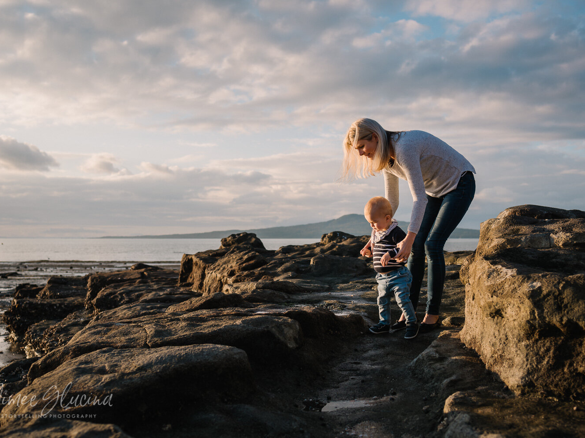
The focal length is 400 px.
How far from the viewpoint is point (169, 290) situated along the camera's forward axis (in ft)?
37.1

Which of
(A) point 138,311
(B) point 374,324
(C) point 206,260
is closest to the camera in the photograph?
(B) point 374,324

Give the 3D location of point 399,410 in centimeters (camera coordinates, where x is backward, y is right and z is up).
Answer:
(-283, 77, -137)

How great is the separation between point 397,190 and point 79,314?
10665 mm

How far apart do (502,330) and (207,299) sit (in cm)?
363

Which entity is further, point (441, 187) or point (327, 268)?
point (327, 268)

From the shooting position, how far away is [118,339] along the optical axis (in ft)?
12.0

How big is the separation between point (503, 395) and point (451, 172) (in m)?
2.41

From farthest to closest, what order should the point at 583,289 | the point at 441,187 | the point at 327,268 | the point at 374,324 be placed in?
the point at 327,268 → the point at 374,324 → the point at 441,187 → the point at 583,289

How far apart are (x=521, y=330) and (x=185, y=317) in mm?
3245

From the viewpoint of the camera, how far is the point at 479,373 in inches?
115

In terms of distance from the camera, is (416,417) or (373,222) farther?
(373,222)

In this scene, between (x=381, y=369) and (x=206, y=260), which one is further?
(x=206, y=260)

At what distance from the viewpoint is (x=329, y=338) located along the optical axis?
4.51 m

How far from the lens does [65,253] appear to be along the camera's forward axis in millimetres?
73074

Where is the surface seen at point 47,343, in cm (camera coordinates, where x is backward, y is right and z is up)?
(-862, -518, -264)

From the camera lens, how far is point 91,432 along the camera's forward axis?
1.95 m

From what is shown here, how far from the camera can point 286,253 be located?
14.3 m

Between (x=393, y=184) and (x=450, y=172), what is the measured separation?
74cm

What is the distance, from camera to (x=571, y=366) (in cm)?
235

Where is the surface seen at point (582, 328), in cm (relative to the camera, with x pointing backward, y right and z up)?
(-233, 173, -66)

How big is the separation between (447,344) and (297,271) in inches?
268

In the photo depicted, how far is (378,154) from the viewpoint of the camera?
4.16 m
